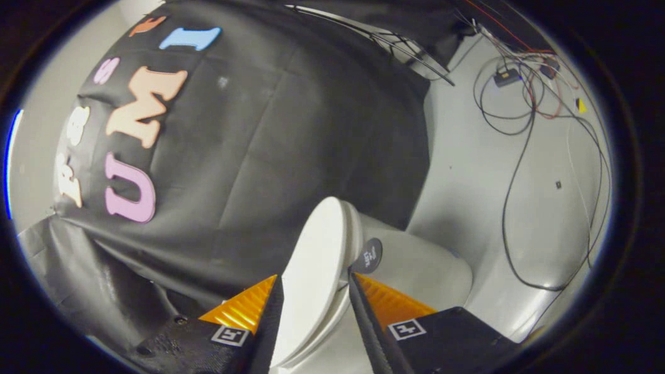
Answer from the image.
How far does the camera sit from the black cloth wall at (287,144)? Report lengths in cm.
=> ~53.2 cm
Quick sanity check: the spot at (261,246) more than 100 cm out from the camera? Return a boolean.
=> False
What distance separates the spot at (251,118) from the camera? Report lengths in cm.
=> ~50.3 cm
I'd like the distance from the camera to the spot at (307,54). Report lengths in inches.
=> ~20.2 in
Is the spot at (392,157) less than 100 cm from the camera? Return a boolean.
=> True
